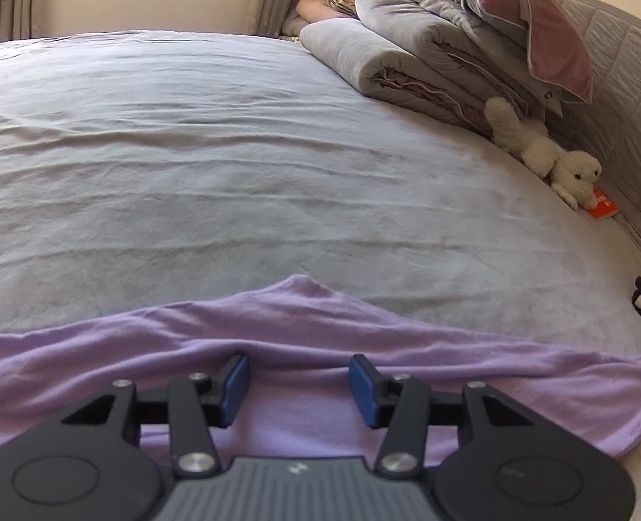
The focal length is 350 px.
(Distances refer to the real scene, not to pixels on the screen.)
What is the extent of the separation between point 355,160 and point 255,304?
263 mm

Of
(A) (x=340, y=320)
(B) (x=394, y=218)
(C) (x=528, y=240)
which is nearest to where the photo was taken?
(A) (x=340, y=320)

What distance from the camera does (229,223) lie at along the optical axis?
0.24 metres

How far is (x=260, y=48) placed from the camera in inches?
34.97

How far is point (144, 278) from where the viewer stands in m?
0.18

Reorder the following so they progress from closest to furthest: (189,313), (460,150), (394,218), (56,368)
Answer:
(56,368) → (189,313) → (394,218) → (460,150)

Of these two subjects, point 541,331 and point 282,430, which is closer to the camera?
point 282,430

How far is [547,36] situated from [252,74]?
609mm

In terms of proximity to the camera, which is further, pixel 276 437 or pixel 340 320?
pixel 340 320

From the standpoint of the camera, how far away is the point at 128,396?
81 millimetres

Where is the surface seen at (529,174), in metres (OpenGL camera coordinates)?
(0.426, 0.177, -0.596)

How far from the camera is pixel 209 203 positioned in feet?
0.82

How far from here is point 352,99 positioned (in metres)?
0.61

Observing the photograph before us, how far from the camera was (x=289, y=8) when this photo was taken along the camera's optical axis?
177.1cm

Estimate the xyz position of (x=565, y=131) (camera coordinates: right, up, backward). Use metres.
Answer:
(0.733, 0.391, -0.787)

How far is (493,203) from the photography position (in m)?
0.42

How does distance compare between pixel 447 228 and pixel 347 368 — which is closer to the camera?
pixel 347 368

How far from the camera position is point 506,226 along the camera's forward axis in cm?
38.6

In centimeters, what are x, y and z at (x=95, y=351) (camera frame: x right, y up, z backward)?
(-10.1, -4.0, -12.9)

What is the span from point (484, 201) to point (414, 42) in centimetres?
42.9

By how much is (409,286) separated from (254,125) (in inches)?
10.64

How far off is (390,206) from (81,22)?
2.39 m

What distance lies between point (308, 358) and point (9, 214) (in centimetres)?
24.4
